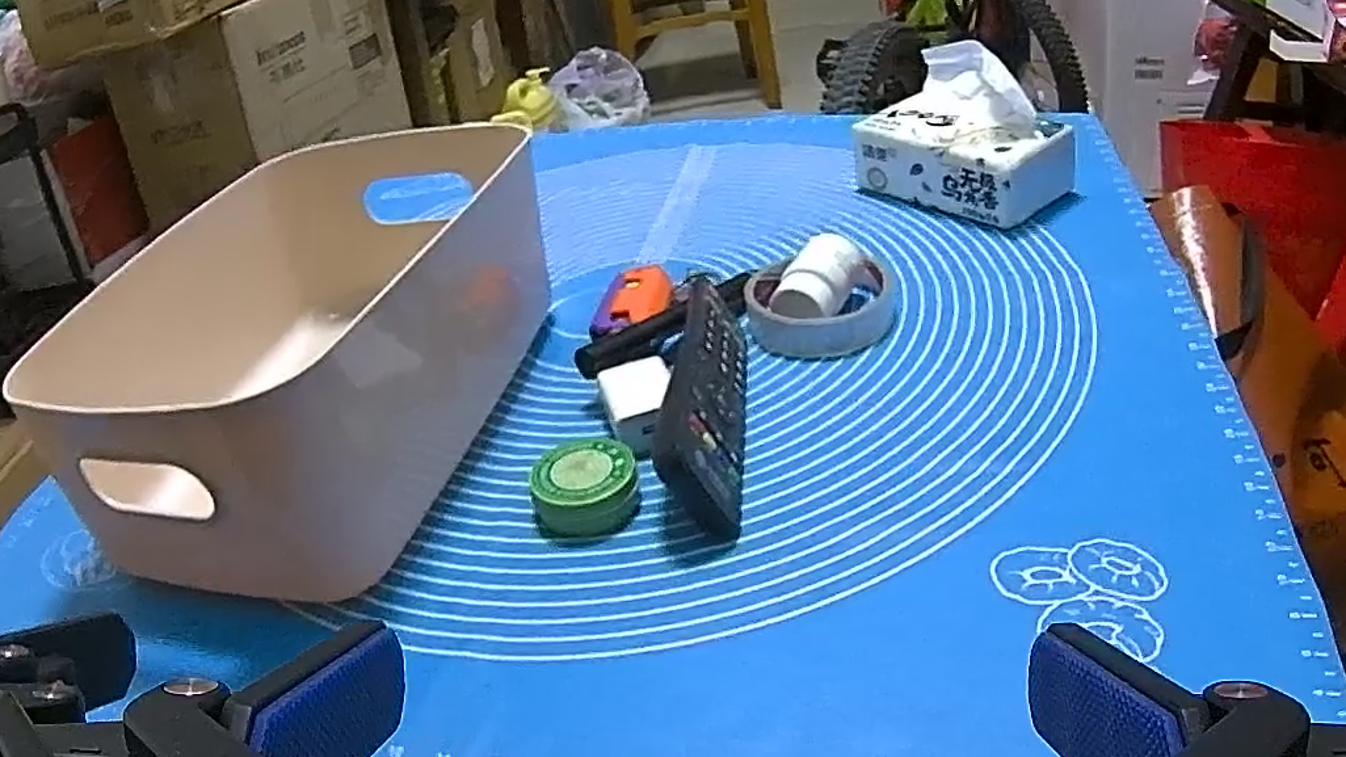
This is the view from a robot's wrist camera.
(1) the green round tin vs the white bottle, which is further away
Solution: The white bottle.
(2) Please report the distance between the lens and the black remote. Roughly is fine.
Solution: 17 inches.
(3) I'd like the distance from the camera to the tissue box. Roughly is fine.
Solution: 24 inches.
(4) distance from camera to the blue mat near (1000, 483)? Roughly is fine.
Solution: 16 inches.
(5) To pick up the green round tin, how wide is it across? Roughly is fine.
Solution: 2 inches.
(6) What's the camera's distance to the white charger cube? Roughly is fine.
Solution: 19 inches.
